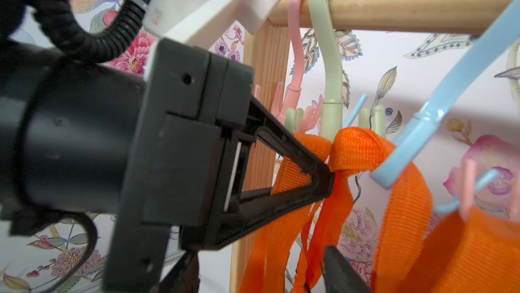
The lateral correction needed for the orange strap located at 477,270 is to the right.
